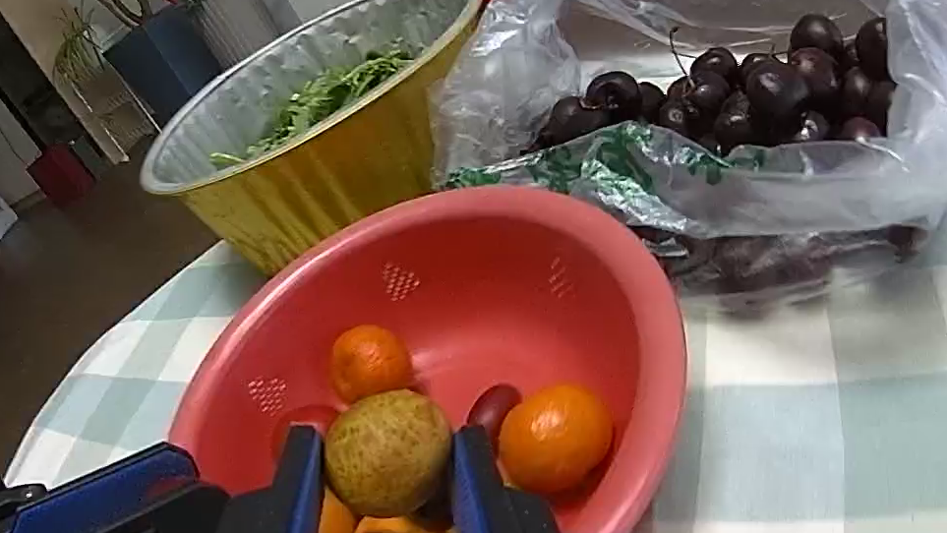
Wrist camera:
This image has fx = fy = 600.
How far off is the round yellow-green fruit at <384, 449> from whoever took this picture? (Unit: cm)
11 centimeters from the camera.
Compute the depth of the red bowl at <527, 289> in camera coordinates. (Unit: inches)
10 inches.
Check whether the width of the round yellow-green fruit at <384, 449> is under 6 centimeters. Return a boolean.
true
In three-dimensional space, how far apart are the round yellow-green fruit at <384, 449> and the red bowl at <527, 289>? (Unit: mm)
That's roughly 153 millimeters.
